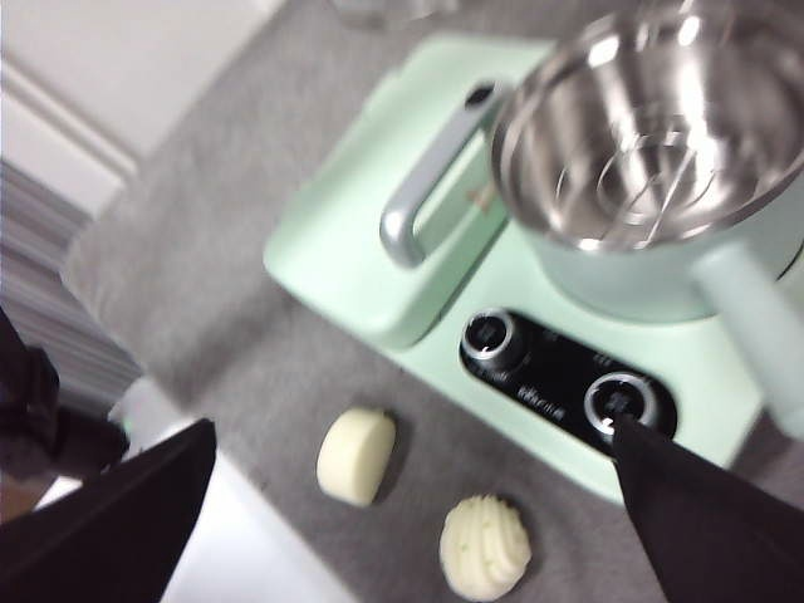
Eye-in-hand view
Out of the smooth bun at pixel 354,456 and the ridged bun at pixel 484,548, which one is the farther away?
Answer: Farther: the smooth bun
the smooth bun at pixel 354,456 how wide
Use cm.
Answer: roughly 4.9 cm
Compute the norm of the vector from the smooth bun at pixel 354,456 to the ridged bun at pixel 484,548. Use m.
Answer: I get 0.104 m.
